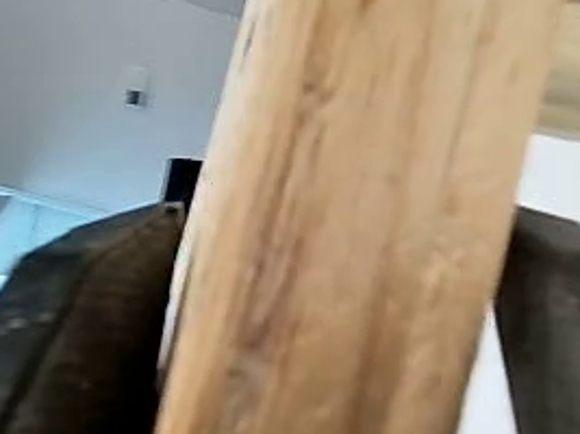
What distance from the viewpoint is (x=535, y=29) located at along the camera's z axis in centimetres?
6.4

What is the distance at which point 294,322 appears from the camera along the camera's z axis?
0.213 feet

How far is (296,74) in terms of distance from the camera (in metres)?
0.07

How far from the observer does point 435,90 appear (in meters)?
0.06

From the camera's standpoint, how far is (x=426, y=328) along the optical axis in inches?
2.57

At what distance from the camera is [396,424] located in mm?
66

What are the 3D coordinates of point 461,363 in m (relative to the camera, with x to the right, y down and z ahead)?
(0.017, 0.015, 0.066)

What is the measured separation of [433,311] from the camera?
0.07 m

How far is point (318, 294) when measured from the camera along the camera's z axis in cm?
6.5

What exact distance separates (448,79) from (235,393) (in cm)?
3.7

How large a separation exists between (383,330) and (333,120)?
0.02 metres

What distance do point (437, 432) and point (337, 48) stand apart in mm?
40

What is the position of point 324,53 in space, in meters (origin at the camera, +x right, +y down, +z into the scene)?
(0.003, -0.016, 0.065)

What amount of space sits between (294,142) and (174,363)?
0.081 ft

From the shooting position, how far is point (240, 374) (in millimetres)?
65

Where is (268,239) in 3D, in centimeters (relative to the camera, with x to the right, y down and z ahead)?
(-0.2, 0.2, 6.5)
